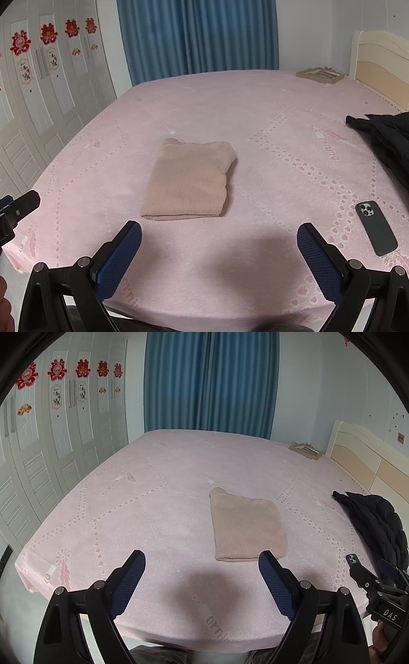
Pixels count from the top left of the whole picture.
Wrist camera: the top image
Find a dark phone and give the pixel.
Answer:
[375, 227]

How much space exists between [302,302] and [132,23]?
2.731 meters

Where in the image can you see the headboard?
(403, 68)

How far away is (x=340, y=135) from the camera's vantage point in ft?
1.856

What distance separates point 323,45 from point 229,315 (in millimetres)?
2673

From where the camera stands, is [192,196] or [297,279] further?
[192,196]

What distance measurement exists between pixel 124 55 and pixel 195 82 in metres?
1.538

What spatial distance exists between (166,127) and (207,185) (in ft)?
1.531

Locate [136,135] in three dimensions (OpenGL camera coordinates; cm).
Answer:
(-29.0, 12.7, -75.0)

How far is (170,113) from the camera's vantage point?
34.69 inches

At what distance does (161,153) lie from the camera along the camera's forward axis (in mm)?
539

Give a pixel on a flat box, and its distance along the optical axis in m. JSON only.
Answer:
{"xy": [320, 74], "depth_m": 1.244}

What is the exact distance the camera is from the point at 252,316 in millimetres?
219

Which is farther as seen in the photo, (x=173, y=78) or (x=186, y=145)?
(x=173, y=78)

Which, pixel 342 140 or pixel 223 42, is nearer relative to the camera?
pixel 342 140

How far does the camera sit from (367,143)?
19.89 inches

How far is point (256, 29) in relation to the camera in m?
1.668

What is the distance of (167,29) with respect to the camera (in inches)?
69.48

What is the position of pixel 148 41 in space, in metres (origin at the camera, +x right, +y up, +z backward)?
(-0.739, 1.549, -1.870)

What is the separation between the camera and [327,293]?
0.058 meters
